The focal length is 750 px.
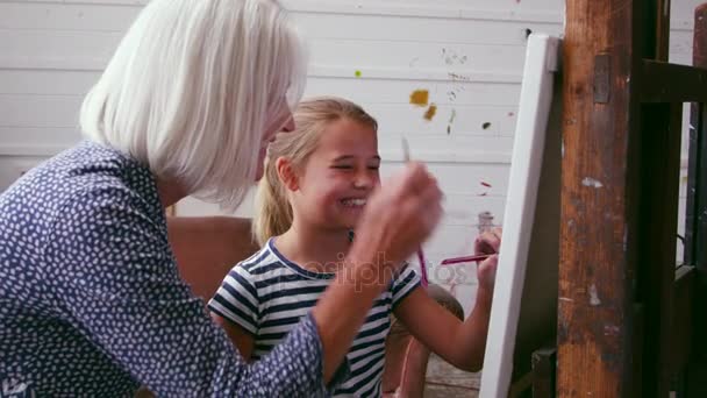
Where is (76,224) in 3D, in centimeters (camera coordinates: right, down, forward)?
(-29, 3, 78)

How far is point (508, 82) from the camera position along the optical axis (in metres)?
3.63

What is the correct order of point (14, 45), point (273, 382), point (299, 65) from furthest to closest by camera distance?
1. point (14, 45)
2. point (299, 65)
3. point (273, 382)

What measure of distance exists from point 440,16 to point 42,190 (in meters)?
2.95

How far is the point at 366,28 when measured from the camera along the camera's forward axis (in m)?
3.50

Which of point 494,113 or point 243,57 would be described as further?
point 494,113

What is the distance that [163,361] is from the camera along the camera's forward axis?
0.79 metres

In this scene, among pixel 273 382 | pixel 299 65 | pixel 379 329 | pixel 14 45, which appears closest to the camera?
pixel 273 382

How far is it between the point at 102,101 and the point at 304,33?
0.28 meters

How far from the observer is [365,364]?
1267mm

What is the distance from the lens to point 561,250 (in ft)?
2.88

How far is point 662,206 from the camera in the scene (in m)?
1.06

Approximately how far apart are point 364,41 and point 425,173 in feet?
8.81

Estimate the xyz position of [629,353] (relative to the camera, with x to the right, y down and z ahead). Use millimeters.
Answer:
(320, 179, 865)

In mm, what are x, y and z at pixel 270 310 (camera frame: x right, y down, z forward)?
(-138, 185, 1242)

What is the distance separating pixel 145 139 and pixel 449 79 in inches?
110

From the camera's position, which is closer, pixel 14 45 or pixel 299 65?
pixel 299 65

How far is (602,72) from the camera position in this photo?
2.73 ft

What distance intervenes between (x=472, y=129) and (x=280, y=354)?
2.92m

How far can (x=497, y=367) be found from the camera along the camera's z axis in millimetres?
960

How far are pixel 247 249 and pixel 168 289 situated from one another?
1.49 metres

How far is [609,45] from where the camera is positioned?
2.71 ft

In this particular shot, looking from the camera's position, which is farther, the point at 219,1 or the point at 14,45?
the point at 14,45
